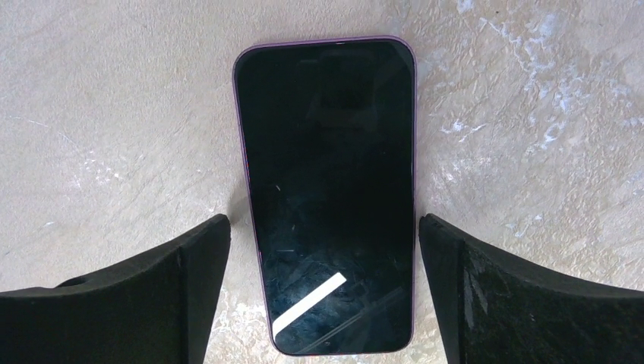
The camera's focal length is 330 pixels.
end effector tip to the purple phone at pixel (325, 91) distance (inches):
2.2
